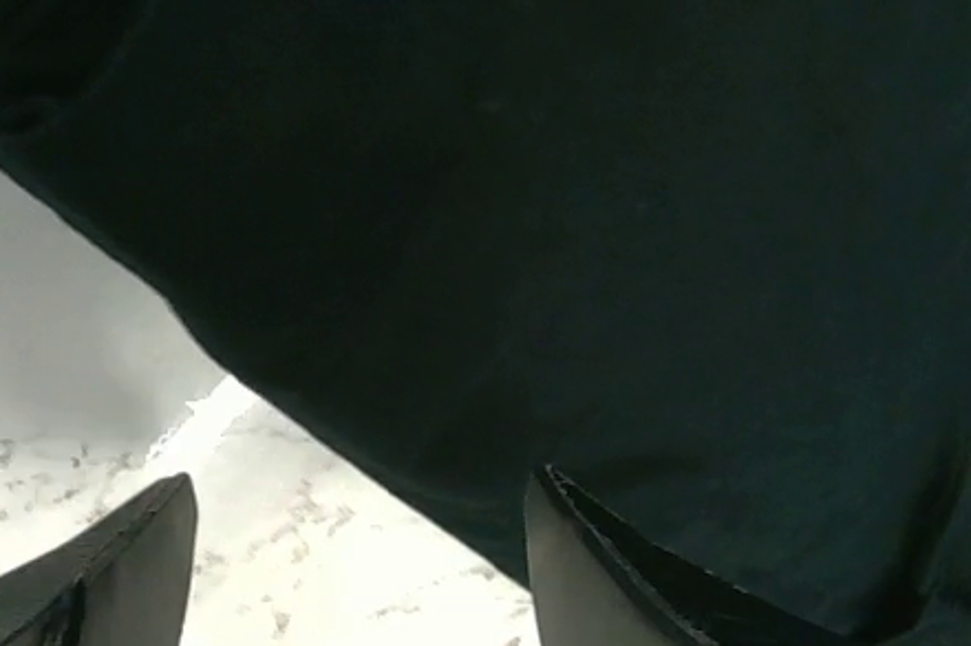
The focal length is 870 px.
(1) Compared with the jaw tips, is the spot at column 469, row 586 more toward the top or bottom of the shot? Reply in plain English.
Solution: The spot at column 469, row 586 is nearer the bottom of the shot than the jaw tips.
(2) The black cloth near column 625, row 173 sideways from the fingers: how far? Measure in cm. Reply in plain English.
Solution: About 5.1 centimeters right, I think.
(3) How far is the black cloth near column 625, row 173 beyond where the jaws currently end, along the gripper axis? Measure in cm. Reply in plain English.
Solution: 5.3 centimeters.
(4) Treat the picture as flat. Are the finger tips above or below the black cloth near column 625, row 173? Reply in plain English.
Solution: The finger tips appear below the black cloth near column 625, row 173 in the picture.
